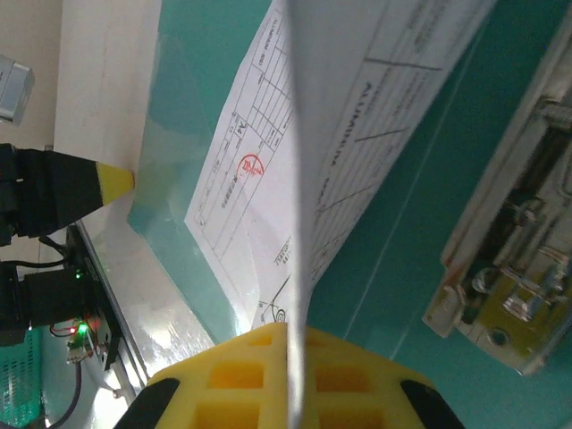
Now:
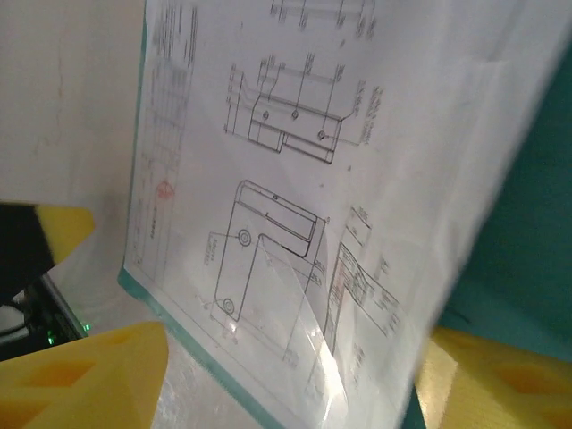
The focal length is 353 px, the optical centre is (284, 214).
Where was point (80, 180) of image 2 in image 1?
[110, 144]
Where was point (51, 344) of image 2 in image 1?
[78, 279]
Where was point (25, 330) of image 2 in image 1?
[61, 266]
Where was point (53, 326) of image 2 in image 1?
[81, 266]
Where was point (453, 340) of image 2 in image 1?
on the gripper
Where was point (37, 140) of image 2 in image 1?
[85, 112]
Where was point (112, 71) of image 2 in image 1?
[136, 55]
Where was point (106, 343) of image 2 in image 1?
on the gripper
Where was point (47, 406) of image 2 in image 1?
on the gripper
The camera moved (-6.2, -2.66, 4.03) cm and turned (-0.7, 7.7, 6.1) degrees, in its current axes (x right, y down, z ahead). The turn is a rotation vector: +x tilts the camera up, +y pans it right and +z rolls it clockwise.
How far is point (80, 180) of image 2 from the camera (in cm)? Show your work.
In image 1: (110, 144)
Lens distortion: small
Without the rotation = (110, 144) rotated by (0.7, -7.7, -6.1) degrees = (38, 157)
Parallax in x = 38 - 80 = -42 px
Pixels from centre = 38 - 284 = -246 px
Depth = (focal length * move right - pixels from centre * move ahead) / parallax = (353 * (-6.2) - (-246) * 4.03) / (-42) = (-2188.6 - (-991.38)) / (-42) = -1197.22 / (-42) = 28.5 cm
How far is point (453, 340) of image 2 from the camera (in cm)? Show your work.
In image 1: it moves with the camera, so can't triangulate
Estimated depth: about 7.9 cm
